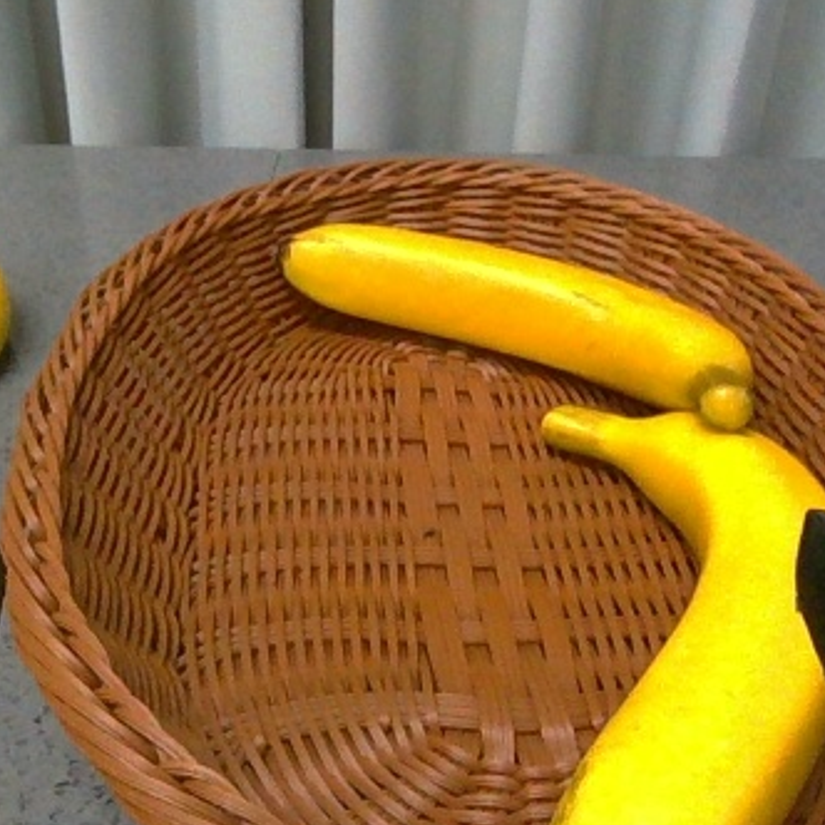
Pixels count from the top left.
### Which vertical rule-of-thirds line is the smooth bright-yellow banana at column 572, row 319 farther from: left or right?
left

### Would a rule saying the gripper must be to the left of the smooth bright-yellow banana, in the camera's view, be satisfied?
yes

